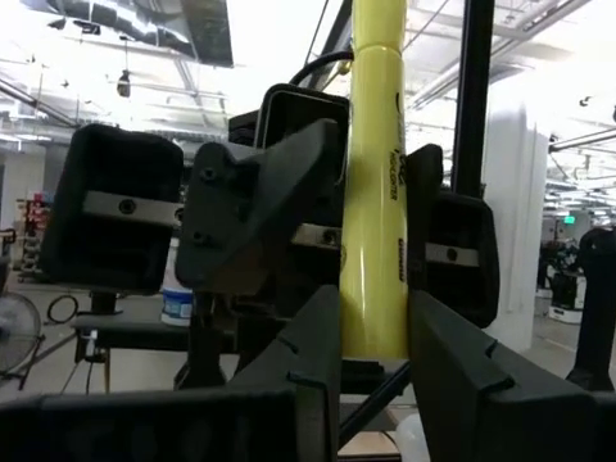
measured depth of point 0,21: 3756 mm
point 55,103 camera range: 4815 mm
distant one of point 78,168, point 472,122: point 472,122
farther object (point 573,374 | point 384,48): point 573,374
